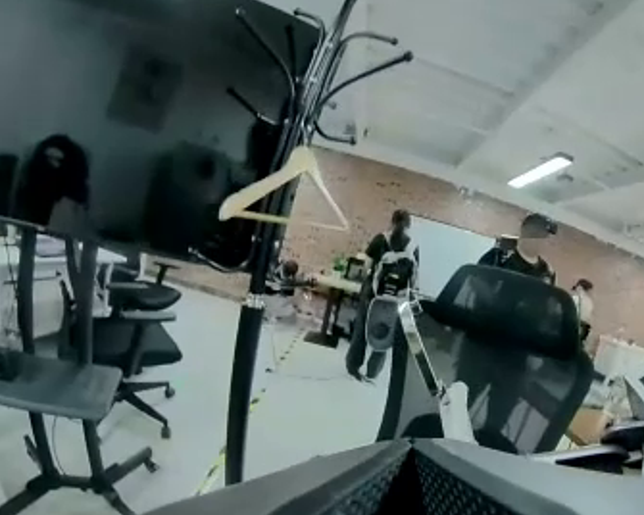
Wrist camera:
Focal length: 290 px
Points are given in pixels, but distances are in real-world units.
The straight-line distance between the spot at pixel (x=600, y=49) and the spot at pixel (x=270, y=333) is 3.93m.
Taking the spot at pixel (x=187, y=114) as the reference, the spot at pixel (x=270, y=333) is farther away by 2.66m.
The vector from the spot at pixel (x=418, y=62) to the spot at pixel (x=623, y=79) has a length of 1.78m.
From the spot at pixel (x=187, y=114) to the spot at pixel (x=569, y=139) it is 3.53m.
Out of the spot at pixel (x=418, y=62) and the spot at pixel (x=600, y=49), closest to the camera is the spot at pixel (x=600, y=49).
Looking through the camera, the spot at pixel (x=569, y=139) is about 2.33m away.
